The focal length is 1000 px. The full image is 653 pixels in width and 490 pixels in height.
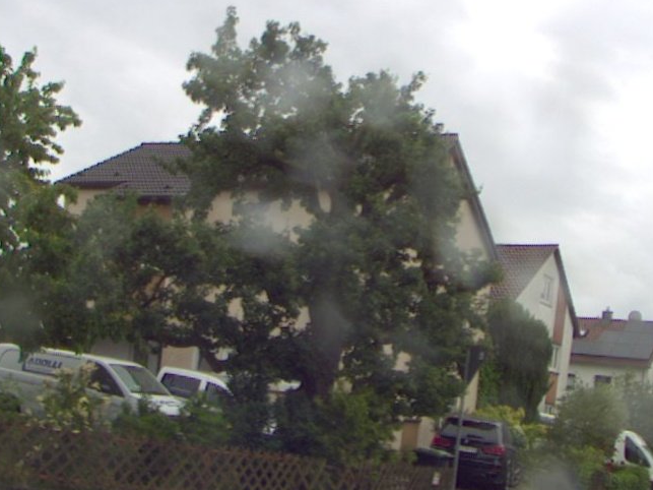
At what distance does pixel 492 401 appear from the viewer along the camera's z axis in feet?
111

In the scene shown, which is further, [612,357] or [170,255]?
[612,357]

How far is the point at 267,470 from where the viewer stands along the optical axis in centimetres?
1433

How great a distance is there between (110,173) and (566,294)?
2536 cm

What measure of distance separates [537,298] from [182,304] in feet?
106

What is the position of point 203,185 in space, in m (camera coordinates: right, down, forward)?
(-2.11, -0.96, 17.36)

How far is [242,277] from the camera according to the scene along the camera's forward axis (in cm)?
1531

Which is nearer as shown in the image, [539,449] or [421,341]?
[421,341]

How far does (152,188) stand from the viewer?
96.1ft

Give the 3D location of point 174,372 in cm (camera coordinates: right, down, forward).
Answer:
(-392, 313, 2543)

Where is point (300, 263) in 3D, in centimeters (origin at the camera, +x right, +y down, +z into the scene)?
(-39, 28, 1455)

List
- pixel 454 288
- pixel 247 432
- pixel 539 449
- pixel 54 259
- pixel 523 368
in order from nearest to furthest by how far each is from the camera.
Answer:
pixel 247 432 < pixel 54 259 < pixel 454 288 < pixel 539 449 < pixel 523 368

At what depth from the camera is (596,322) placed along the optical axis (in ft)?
219

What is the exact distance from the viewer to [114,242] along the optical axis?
13618 millimetres

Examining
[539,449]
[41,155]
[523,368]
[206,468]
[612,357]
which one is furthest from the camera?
[612,357]

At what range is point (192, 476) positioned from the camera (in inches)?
511

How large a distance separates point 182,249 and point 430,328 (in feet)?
17.6

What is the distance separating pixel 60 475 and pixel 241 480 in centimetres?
273

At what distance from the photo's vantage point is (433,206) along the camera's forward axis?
52.8ft

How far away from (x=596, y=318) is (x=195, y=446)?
57212 mm

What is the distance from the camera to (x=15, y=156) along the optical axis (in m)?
19.1

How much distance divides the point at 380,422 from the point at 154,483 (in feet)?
14.5
